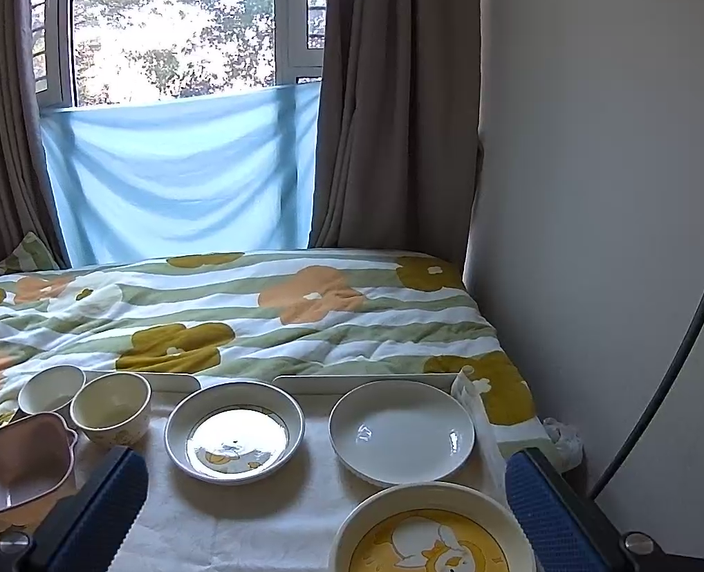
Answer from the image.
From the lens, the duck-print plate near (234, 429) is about 53.6 cm away.
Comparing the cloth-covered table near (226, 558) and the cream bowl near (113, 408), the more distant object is the cream bowl.
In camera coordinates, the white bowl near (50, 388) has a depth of 53.4 cm.
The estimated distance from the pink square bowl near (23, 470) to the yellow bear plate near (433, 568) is 54.3 cm.
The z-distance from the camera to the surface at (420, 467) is 48.7 cm.
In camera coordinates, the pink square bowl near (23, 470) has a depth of 41.3 cm.
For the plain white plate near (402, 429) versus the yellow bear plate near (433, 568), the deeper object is the plain white plate.
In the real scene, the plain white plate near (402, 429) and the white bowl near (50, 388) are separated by 54.7 cm, point to point.
